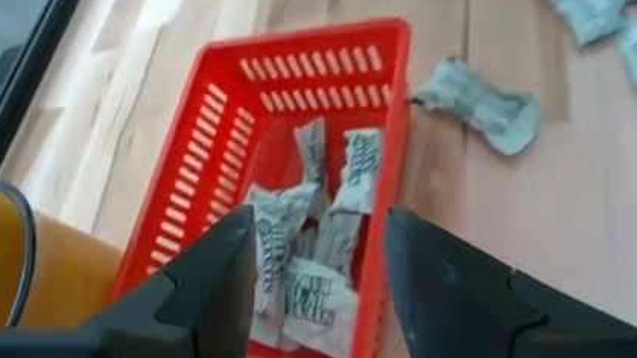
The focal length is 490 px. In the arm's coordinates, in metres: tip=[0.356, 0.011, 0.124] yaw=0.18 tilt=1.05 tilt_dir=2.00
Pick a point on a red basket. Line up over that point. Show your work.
Red basket: pixel (274, 81)
Spot straight below the gripper: (421, 353)
Error right in the picture ≈ -0.047 m
Error up in the picture ≈ 0.133 m
Picture right, in the arm's axes = (cos(yaw), sin(yaw)) = (cos(0.18), sin(0.18)) = (0.984, 0.179)
Picture up, in the arm's axes = (-sin(yaw), cos(yaw)) = (-0.179, 0.984)
Move = error right * picture right + error up * picture up = -0.047 * (0.984, 0.179) + 0.133 * (-0.179, 0.984) = (-0.070, 0.122) m
Target = tip + move = (0.356, 0.011) + (-0.070, 0.122) = (0.286, 0.133) m
Distance to move = sqrt((-0.070)^2 + 0.122^2) = 0.141 m
Lined up to begin with (within 0.02 m)? 0.141 >= 0.02, so no
